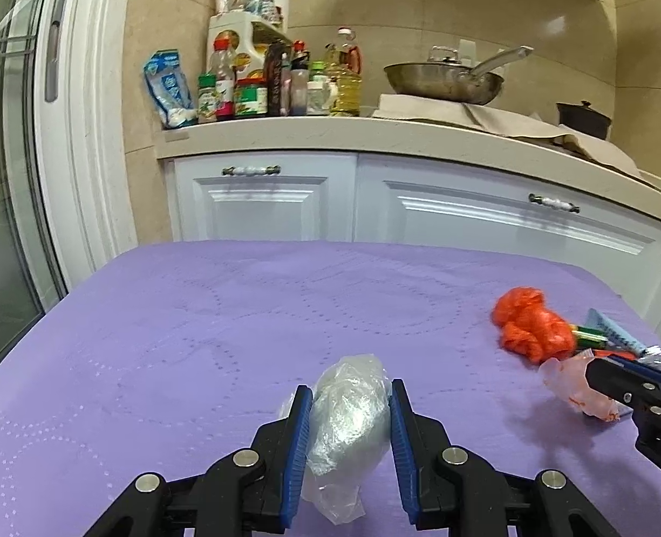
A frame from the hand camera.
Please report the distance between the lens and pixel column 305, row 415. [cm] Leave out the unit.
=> 9.8
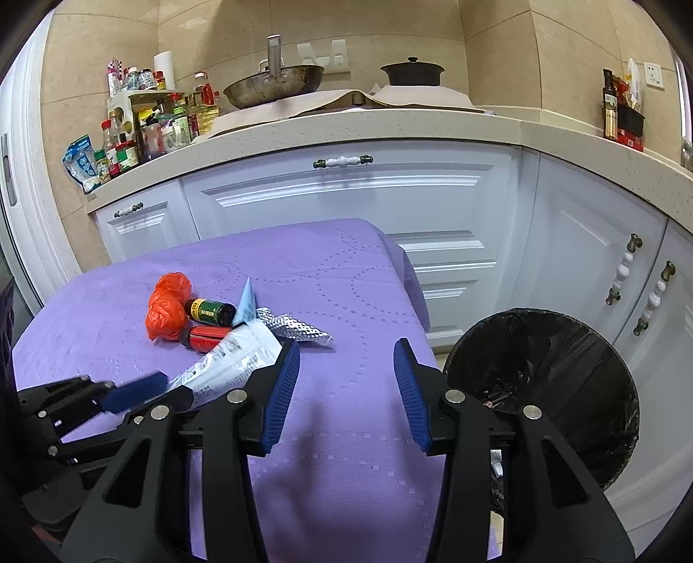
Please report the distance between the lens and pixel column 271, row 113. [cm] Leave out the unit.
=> 55.2
